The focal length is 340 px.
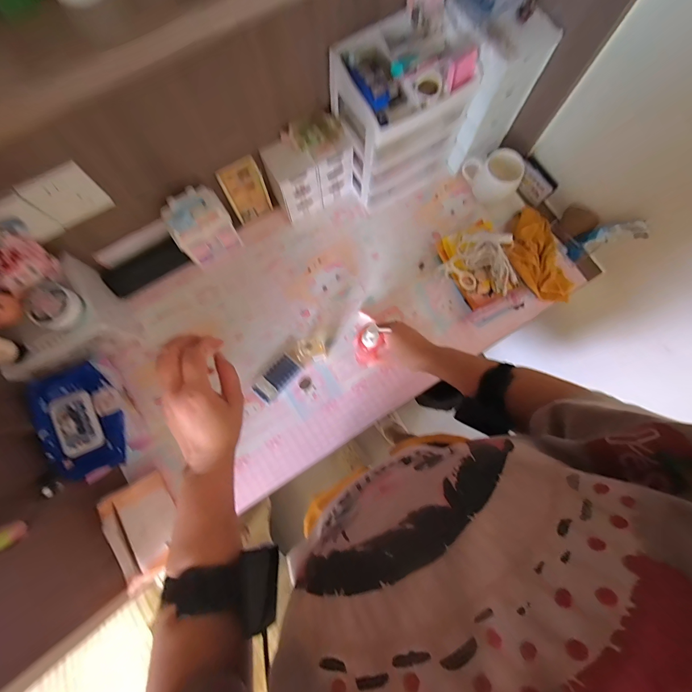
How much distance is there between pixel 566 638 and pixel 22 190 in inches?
28.47

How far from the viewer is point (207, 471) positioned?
354 millimetres

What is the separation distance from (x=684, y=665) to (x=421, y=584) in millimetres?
116

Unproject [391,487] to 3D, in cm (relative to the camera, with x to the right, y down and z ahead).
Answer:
(4.1, 12.8, 30.8)

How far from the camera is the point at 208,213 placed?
0.616 m

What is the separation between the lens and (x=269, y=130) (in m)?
0.614

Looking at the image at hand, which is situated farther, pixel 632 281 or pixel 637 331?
pixel 637 331

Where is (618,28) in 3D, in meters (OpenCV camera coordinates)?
(0.413, -0.482, 0.513)

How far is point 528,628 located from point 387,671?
0.075 meters

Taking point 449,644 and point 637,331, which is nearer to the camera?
point 449,644

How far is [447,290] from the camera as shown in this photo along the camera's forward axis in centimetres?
71.8

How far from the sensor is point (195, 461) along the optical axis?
0.358 metres

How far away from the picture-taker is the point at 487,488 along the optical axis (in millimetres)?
249

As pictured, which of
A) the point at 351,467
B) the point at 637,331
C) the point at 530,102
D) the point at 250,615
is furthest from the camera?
the point at 351,467

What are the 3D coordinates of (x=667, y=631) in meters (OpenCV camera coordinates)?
(0.142, 0.126, 0.149)

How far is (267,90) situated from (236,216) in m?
0.238

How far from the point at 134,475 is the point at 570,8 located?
1092 millimetres

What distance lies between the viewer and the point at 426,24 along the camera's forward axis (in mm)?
576

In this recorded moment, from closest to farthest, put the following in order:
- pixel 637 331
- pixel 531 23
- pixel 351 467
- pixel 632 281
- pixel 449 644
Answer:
pixel 449 644 < pixel 531 23 < pixel 632 281 < pixel 637 331 < pixel 351 467

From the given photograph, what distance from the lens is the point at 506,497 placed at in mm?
236

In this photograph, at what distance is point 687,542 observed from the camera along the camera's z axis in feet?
0.564

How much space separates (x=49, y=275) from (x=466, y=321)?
0.746 metres

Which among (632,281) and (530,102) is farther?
(632,281)
